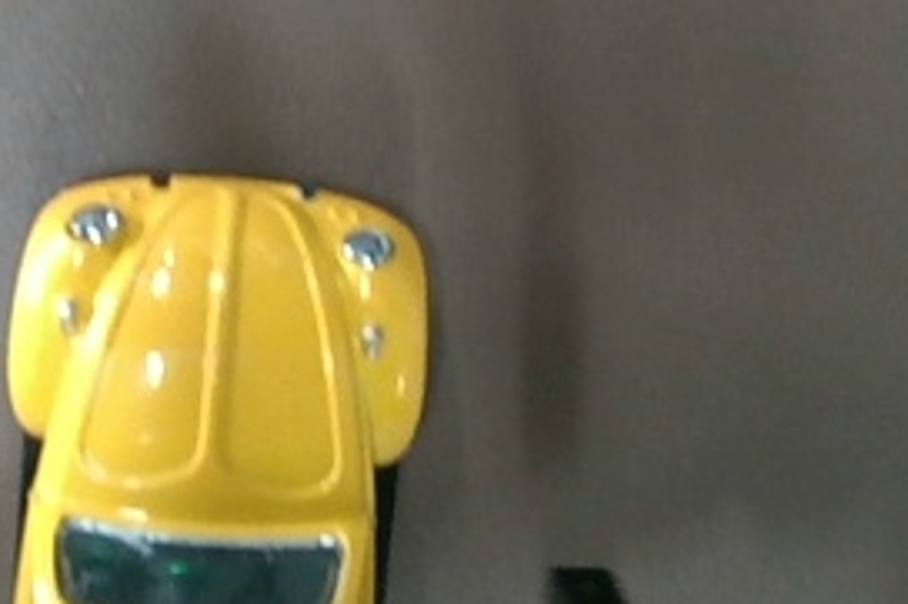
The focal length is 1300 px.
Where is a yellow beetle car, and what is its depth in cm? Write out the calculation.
Pixel: (215, 365)
Edges: (21, 537), (381, 556)
Apparent size = sqrt((381 - 21)**2 + (556 - 537)**2) = 361 px
Actual size ~ 3.6 cm
Distance from the camera = focal length * actual size / apparent size = 1300 * 3.6 / 361 = 13.0 cm
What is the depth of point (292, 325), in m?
0.13
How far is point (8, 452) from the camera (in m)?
0.16
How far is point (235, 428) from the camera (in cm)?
12.8
